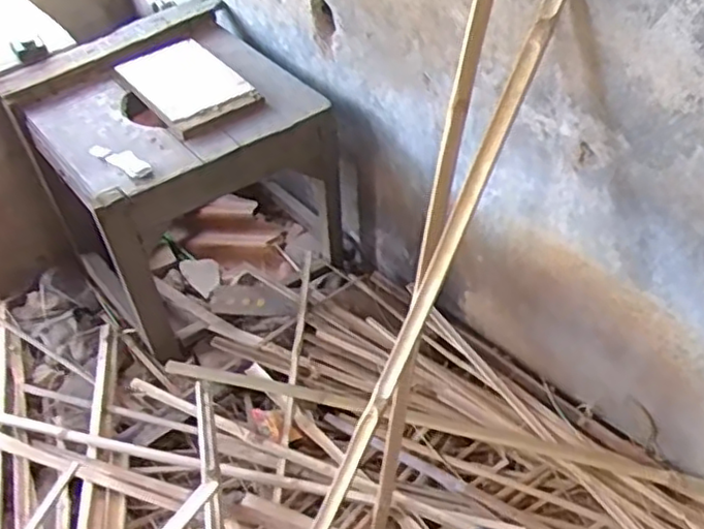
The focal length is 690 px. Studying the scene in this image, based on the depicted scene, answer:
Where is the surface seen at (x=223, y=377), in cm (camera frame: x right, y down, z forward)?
(-21.9, 19.3, 116.9)

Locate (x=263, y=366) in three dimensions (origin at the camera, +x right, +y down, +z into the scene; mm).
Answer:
(-153, 177, 1189)

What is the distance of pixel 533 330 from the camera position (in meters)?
1.107

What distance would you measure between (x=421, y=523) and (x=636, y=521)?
301 mm

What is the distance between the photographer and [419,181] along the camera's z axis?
45.23 inches

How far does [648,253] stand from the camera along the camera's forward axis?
841 millimetres

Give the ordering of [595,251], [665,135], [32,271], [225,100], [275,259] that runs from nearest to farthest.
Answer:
1. [665,135]
2. [595,251]
3. [225,100]
4. [32,271]
5. [275,259]

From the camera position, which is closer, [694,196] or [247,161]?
[694,196]

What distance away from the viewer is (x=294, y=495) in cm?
104.3

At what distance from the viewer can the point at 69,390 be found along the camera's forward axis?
1213 millimetres

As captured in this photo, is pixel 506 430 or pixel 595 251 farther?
pixel 506 430

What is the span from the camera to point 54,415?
116.4 cm

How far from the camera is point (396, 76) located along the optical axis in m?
1.036

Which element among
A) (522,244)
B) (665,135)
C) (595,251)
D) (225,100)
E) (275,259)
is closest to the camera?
(665,135)

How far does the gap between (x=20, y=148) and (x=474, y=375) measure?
33.80 inches

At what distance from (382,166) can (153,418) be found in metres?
0.580

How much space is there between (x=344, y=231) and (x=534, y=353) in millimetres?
469

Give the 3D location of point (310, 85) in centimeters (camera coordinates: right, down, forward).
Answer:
(-7.3, -31.4, 122.0)

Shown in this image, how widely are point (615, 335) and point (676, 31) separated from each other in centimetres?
44.3

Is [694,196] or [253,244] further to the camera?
[253,244]

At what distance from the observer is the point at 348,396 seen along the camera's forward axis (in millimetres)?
1096

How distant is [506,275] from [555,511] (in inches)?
14.47

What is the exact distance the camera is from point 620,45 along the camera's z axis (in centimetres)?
73.2
